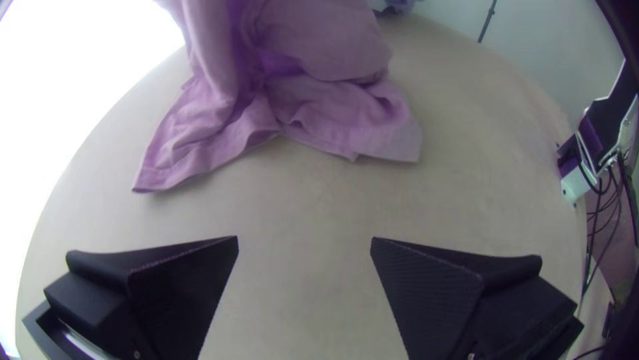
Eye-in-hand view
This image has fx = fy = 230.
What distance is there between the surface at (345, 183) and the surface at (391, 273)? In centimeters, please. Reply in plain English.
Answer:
About 9.9 cm apart.
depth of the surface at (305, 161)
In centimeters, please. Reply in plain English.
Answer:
Looks like 18.9 cm.
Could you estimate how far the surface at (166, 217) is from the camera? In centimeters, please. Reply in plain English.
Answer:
Its depth is about 16.9 cm.
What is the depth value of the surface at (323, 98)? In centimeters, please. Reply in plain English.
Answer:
Roughly 20.7 cm.
